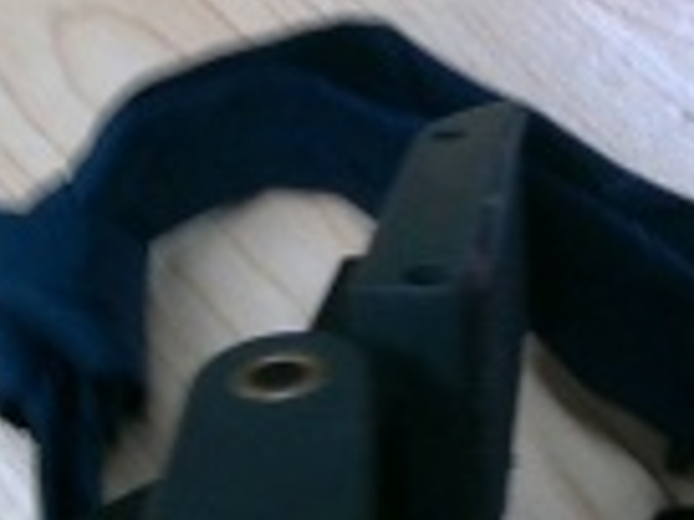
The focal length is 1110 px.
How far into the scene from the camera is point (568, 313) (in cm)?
9.7

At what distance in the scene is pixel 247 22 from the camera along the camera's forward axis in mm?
141

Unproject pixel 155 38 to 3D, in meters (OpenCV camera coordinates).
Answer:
(-0.023, -0.028, 0.145)

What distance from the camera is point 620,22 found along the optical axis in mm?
124

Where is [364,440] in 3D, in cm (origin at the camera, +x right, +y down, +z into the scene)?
(0.1, 1.0, 6.4)

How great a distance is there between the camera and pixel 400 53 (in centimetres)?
11.5

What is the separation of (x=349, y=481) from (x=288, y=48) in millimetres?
66

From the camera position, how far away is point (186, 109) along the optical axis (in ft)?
0.384

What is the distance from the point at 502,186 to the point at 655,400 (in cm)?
2.4

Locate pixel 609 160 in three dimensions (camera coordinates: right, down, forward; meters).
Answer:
(0.027, -0.010, 0.110)

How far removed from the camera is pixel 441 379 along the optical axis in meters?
0.072

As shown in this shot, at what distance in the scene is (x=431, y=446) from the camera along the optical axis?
74 millimetres

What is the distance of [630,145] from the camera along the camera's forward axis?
0.388 ft

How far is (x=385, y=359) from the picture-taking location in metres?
0.073

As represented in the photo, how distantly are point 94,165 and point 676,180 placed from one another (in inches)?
2.32

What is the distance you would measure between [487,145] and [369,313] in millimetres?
24

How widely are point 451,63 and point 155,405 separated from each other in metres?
0.050
